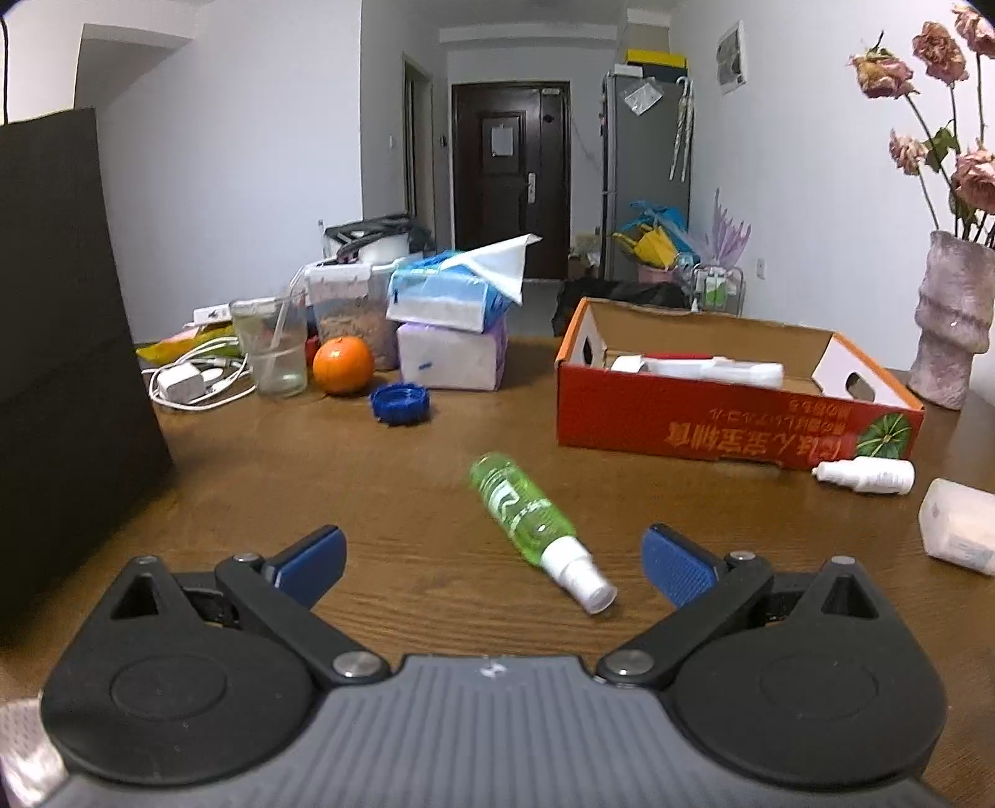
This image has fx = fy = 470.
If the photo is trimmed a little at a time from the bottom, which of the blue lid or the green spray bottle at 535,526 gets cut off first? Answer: The green spray bottle.
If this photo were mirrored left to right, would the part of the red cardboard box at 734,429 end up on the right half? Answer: No.
